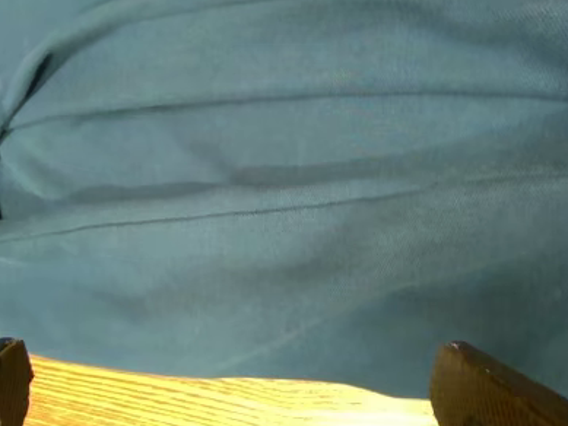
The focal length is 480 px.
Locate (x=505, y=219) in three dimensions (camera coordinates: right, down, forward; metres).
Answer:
(0.092, 0.002, 0.211)

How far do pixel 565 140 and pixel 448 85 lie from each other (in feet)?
0.16

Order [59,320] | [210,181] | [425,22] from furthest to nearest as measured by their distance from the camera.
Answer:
[59,320], [210,181], [425,22]

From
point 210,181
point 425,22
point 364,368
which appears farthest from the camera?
point 210,181

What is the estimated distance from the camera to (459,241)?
8.57 inches

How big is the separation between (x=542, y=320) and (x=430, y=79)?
0.366 feet

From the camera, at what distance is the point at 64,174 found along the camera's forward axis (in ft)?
0.98

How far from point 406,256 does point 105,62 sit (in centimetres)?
20.8

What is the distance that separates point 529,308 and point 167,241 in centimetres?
18.3

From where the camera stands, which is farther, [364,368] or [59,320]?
[59,320]

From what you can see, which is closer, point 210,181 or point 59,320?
point 210,181

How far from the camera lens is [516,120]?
0.677ft

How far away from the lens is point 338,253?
0.24 metres

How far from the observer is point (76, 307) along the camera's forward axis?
303 mm

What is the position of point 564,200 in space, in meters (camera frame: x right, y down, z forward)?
(0.111, -0.005, 0.203)

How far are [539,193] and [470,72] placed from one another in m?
0.06

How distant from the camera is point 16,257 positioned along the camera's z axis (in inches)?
12.23

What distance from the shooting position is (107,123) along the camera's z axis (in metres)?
0.28

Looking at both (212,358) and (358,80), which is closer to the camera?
(358,80)

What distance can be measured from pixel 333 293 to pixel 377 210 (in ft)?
0.15

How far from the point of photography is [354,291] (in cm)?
23.6

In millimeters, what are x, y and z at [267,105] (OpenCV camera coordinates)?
(-9, -56, 245)

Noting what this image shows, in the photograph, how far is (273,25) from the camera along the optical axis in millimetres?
239
